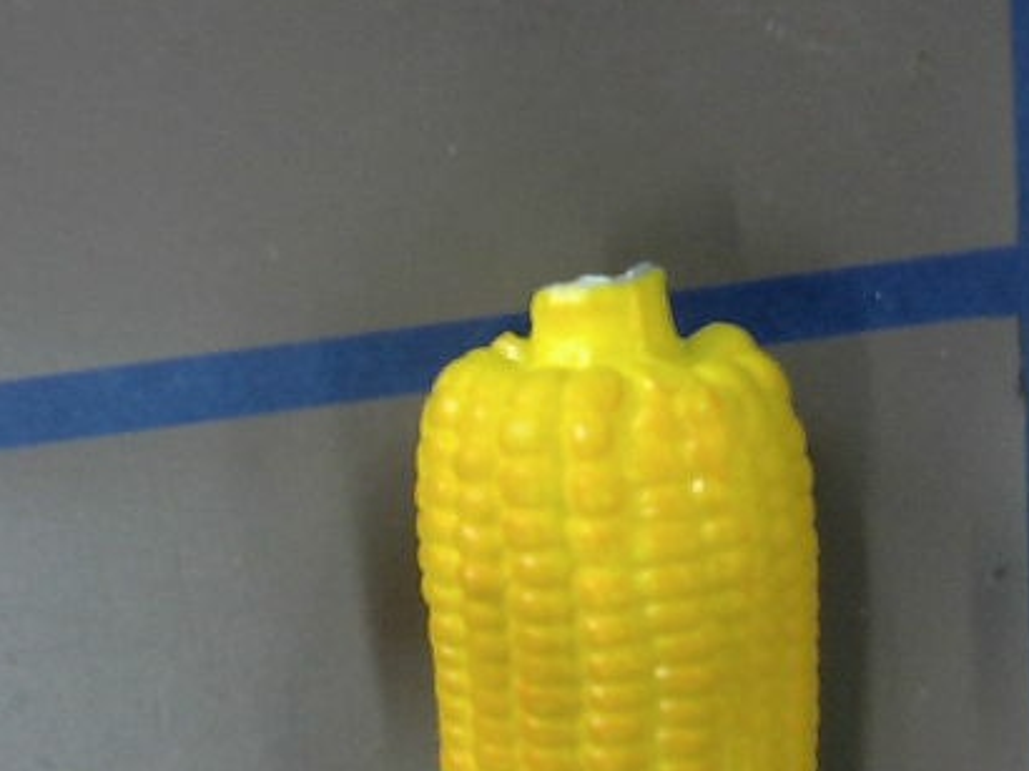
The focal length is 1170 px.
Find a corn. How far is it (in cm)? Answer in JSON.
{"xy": [623, 626], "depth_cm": 13.5}
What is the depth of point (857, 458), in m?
0.177
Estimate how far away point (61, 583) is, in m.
0.177
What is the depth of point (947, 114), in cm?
16.7
